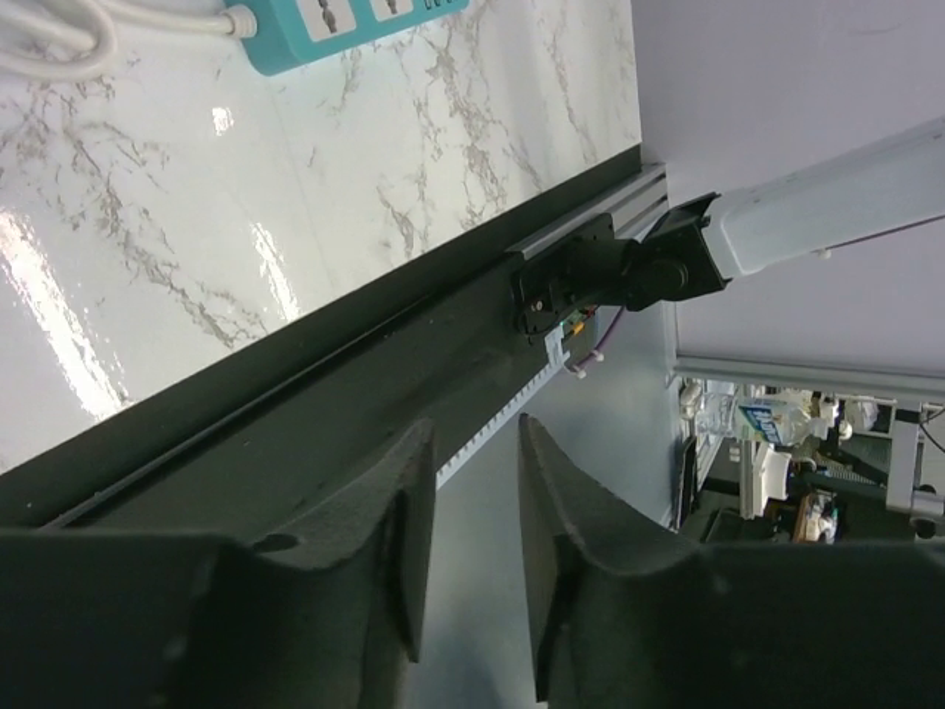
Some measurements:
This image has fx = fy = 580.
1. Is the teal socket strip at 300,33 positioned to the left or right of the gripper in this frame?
Left
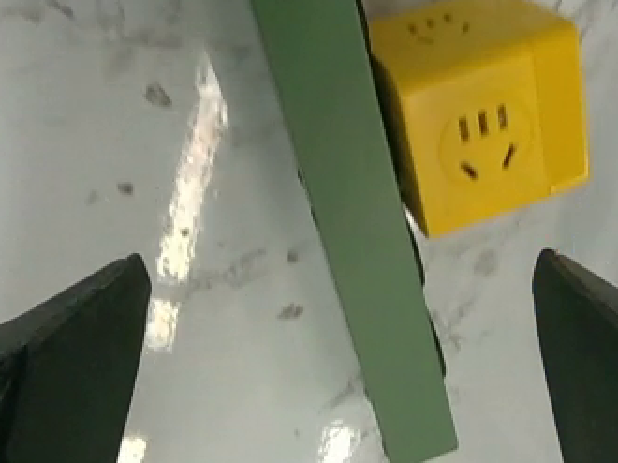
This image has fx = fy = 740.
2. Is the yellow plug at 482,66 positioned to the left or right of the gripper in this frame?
Right
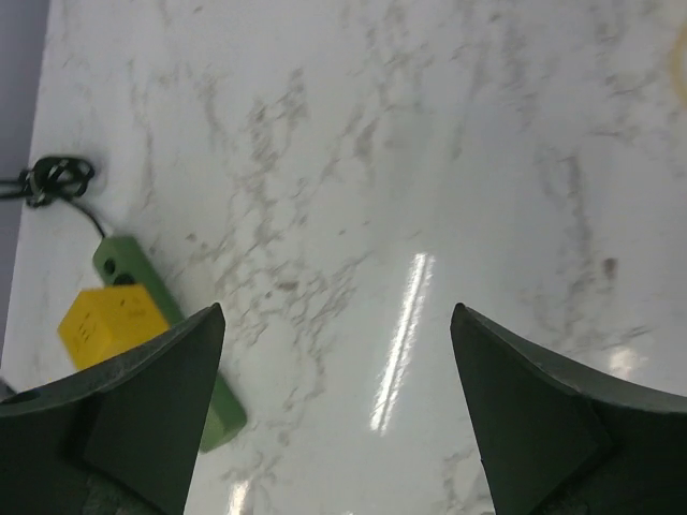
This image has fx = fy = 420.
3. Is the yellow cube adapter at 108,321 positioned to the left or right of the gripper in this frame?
Left
